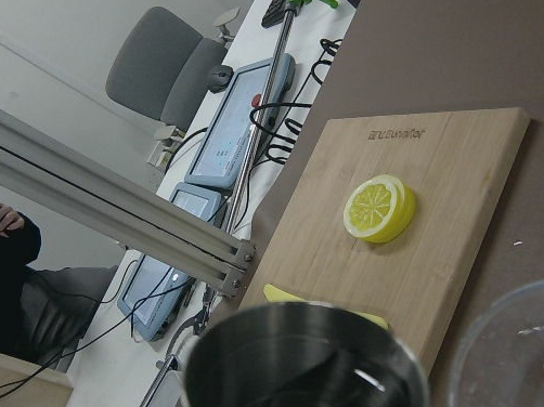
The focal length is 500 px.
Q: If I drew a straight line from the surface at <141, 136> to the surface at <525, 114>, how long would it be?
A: 229.8 centimeters.
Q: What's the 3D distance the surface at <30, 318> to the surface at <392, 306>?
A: 122.4 centimeters.
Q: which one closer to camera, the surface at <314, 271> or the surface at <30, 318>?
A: The surface at <314, 271>.
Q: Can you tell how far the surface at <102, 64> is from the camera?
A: 238.0 centimeters.
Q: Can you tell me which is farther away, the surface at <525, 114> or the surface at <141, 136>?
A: The surface at <141, 136>.
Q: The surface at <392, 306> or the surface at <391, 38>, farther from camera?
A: The surface at <391, 38>.
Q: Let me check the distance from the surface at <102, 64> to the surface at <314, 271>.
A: 220.1 centimeters.
